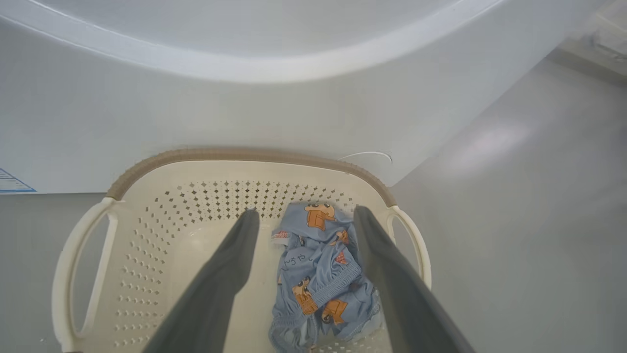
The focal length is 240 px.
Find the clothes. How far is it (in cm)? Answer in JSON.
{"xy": [323, 274], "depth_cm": 27.9}
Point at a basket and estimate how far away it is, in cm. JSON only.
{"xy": [245, 154], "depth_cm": 26.1}
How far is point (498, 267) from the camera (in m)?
0.47
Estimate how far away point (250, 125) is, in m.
0.24
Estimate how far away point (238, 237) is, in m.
0.09
